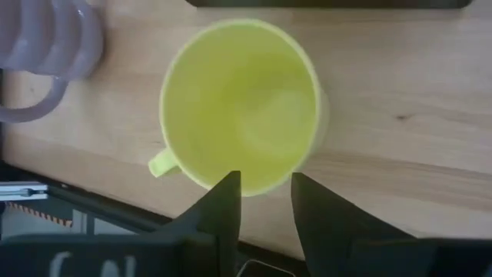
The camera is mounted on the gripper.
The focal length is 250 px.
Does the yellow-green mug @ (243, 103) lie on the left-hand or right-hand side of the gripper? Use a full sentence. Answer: To bring the tool in line with the yellow-green mug @ (243, 103), nudge it left.
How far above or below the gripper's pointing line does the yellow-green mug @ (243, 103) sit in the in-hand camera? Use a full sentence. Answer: In the gripper's frame, the yellow-green mug @ (243, 103) sits relative to its pointing line, up or down, at 1.1 cm up.
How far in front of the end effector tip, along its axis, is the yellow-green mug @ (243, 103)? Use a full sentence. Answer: The axial distance from the jaws to the yellow-green mug @ (243, 103) is 10.4 cm.
